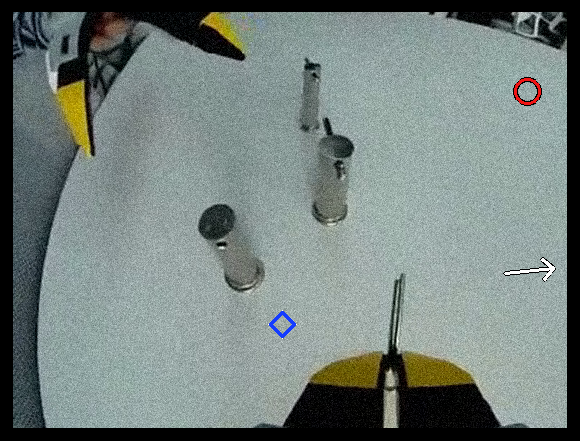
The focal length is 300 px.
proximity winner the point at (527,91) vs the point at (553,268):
The point at (553,268).
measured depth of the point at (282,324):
17.7 cm.
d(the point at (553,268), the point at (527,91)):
30.9 cm.
